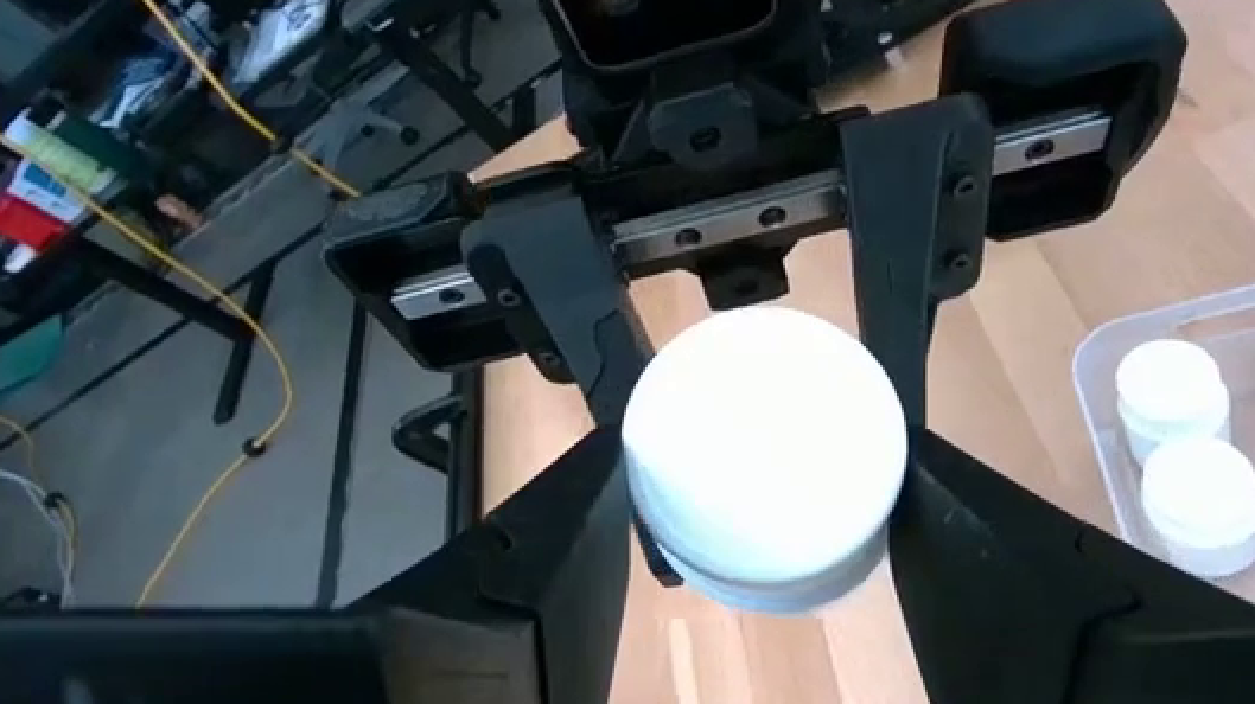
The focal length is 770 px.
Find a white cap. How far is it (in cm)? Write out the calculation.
Pixel: (762, 453)
Edges: (723, 603), (800, 312)
Span in pixels = √((800 − 723)² + (603 − 312)²) = 301 px
True span ≈ 3.8 cm
Depth = focal length × true span ÷ span in pixels = 770 × 3.8 ÷ 301 = 9.7 cm
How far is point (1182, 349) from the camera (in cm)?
31.5
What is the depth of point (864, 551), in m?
0.090
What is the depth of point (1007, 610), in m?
0.069
